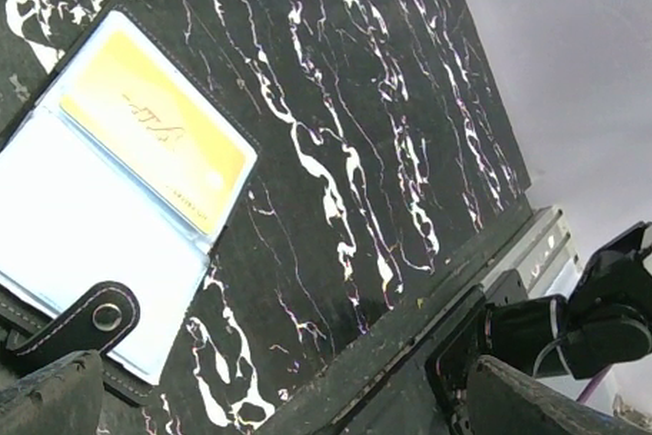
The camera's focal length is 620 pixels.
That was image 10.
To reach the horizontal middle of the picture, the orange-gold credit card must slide right.
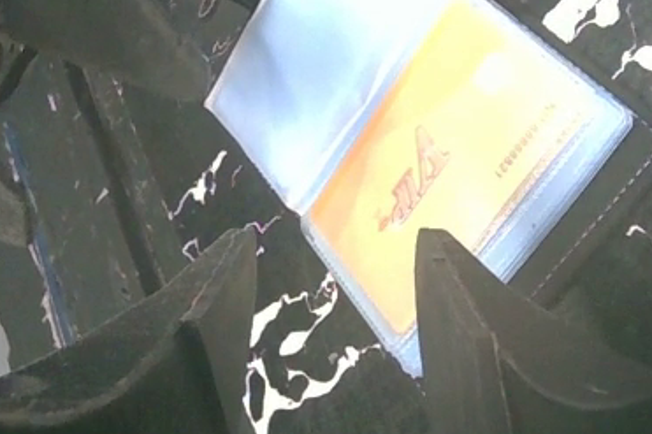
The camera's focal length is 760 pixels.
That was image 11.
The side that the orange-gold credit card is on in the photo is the right.
